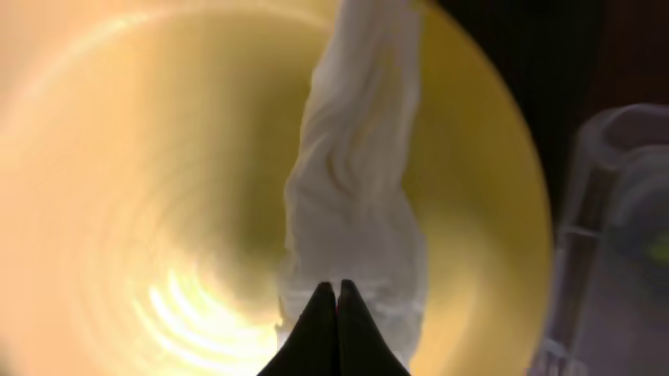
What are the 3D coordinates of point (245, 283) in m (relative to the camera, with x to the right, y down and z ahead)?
(-0.029, 0.032, 0.112)

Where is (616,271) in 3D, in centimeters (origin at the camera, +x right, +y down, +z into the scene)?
(10.4, 3.1, 12.3)

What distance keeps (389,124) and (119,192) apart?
8.5 cm

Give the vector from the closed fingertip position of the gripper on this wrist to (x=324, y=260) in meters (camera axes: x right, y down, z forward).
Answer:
(-0.002, -0.011, 0.014)

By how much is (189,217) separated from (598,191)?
5.56 inches

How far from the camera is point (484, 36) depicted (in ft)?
0.360

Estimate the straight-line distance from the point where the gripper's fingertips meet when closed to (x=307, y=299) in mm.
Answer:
18

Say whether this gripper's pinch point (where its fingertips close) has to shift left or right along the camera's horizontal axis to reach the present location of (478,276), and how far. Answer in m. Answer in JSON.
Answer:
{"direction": "right", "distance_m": 0.048}

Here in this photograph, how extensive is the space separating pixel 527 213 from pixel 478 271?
0.023 meters

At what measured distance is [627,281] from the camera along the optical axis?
0.405 ft

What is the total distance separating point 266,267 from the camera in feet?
0.367

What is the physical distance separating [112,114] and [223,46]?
0.037m

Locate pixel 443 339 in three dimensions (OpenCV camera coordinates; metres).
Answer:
(0.038, 0.052, 0.115)

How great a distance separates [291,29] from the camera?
0.308 feet

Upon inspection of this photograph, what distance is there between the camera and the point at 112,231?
4.13 inches

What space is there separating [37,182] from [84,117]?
0.025 m

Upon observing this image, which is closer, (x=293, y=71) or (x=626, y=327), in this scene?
(x=293, y=71)

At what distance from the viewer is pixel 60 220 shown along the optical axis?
0.102 m

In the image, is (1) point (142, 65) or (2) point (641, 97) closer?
(1) point (142, 65)

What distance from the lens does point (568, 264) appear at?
4.84 inches

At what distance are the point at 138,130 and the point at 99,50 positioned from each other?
0.022 meters

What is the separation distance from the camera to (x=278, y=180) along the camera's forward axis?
10.8 cm

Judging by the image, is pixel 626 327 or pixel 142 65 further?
pixel 626 327

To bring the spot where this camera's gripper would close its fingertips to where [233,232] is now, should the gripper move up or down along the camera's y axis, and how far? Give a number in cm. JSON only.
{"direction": "up", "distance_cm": 2.0}

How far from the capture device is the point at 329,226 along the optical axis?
0.108 metres
